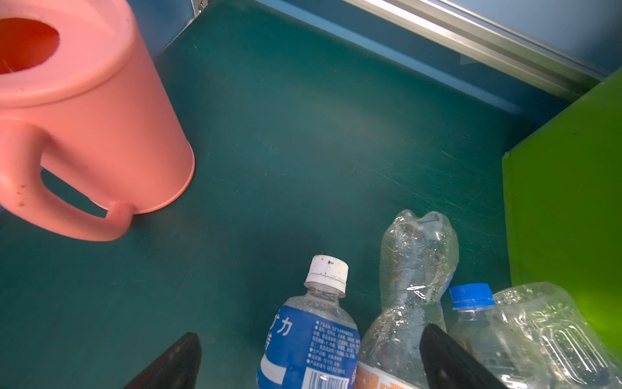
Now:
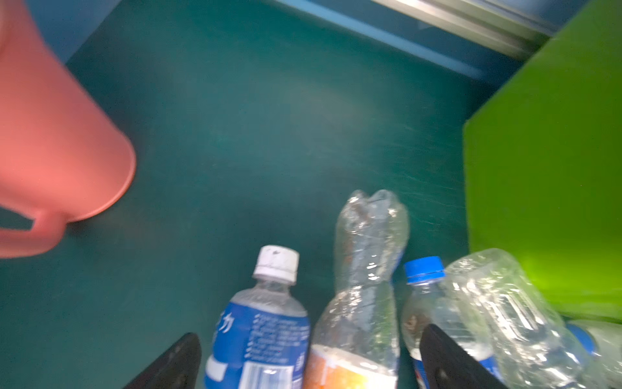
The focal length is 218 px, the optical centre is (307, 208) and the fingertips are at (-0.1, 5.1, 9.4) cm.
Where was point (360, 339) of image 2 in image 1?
[413, 359]
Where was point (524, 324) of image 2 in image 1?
[584, 366]
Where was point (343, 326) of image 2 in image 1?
[394, 345]
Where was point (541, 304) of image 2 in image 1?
[600, 347]
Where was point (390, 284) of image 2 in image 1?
[440, 307]
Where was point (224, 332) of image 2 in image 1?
[283, 335]
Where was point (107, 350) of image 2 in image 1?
[156, 341]
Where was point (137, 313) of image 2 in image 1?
[187, 308]
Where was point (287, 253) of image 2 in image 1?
[340, 264]
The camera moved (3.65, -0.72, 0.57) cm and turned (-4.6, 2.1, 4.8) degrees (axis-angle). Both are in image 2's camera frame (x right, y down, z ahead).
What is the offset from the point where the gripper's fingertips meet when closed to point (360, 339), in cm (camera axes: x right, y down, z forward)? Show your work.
Match in image 1: (413, 359)
Lens distortion: small
With the camera's turn undone = (413, 359) rotated by (4.6, -2.1, -4.8) degrees = (409, 324)
Disparity in x = 409 - 360 = 49 px
Pixels from centre = 409 - 307 = 102 px
Depth = (focal length * move right - pixels from centre * move ahead) / disparity = (218 * 3.65 - 102 * 0.57) / 49 = (795.7 - 58.14) / 49 = 737.56 / 49 = 15.1 cm
Right of the camera ≈ 3.7 cm
Down from the camera ≈ 8.4 cm
Offset = (right, down, depth) - fingertips = (3.7, 8.4, 15.1) - (-0.1, 5.1, 9.4) = (3.8, 3.3, 5.7) cm
Between the fingers? no
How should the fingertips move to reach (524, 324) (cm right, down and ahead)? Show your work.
Match in image 1: (584, 366)
Lens distortion: small
With the camera's turn undone = (584, 366) rotated by (4.6, -2.1, -4.8) degrees = (562, 314)
Disparity in x = 562 - 524 = 38 px
Pixels from centre = 562 - 307 = 255 px
Depth = (focal length * move right - pixels from centre * move ahead) / disparity = (218 * 3.65 - 255 * 0.57) / 38 = (795.7 - 145.35) / 38 = 650.35 / 38 = 17.1 cm
Right of the camera ≈ 17.2 cm
Down from the camera ≈ 8.5 cm
Offset = (right, down, depth) - fingertips = (17.2, 8.5, 17.1) - (-0.1, 5.1, 9.4) = (17.3, 3.4, 7.7) cm
Between the fingers? no
